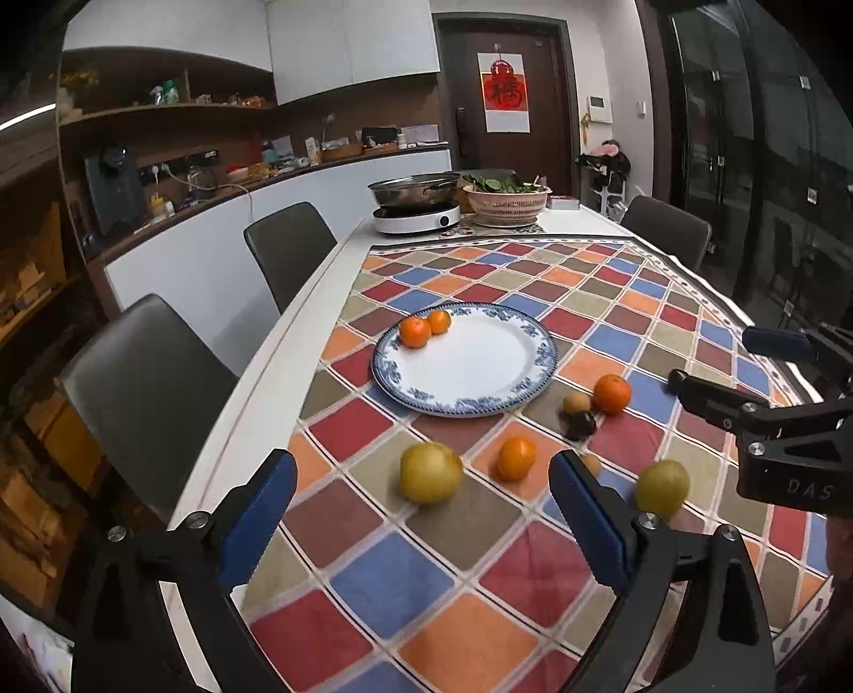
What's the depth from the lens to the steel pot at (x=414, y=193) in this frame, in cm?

around 76.1 centimeters

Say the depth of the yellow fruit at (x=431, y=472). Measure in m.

around 0.223 meters

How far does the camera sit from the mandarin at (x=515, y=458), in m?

around 0.242 meters

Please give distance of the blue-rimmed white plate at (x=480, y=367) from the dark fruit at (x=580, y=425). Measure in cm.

around 13.9 centimeters

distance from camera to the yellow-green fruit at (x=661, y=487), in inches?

around 7.0 inches

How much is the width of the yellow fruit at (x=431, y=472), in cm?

around 4.8 centimeters

